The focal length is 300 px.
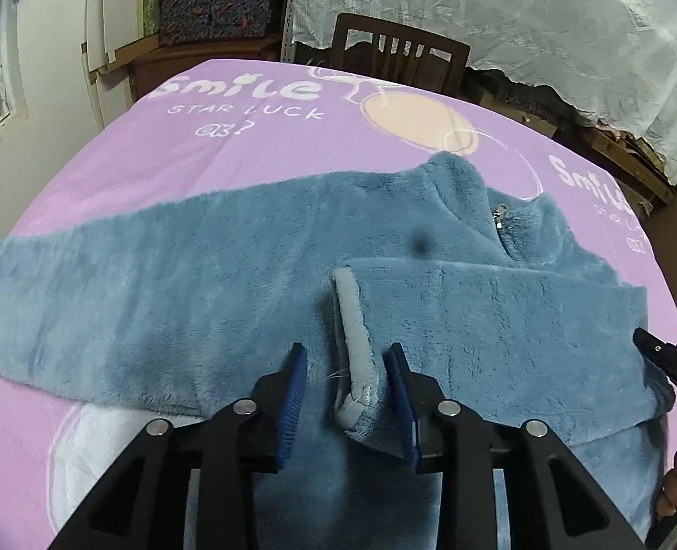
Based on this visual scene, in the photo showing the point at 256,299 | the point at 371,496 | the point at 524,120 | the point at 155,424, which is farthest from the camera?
the point at 524,120

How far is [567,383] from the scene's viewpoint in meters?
0.117

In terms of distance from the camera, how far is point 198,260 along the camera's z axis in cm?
14.7

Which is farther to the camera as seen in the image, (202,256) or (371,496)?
(202,256)

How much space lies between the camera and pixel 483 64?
69.9 centimetres

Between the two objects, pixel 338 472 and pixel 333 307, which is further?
pixel 333 307

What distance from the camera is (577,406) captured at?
10.8 cm

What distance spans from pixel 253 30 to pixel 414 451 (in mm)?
1251

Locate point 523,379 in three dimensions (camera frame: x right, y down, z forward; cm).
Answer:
(9.2, 5.2, 12.1)

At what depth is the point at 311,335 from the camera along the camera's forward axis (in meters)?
0.131

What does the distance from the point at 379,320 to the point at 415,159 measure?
0.200 meters

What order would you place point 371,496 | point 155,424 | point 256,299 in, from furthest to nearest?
point 256,299
point 371,496
point 155,424

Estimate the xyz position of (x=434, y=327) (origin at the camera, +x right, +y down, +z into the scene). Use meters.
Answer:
(0.044, 0.024, 0.131)

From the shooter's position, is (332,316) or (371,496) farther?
(332,316)

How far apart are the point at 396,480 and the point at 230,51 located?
1.135 metres

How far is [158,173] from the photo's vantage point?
0.681 ft

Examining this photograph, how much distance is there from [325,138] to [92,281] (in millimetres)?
232

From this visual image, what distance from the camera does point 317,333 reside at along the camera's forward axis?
0.132 m

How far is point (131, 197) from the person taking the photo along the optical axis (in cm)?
18.7

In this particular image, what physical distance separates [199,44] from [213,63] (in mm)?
764

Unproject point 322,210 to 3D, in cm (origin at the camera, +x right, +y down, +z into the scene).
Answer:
(-1.0, -4.0, 18.0)

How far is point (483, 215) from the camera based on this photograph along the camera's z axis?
193mm

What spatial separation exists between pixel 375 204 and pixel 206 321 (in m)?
0.124
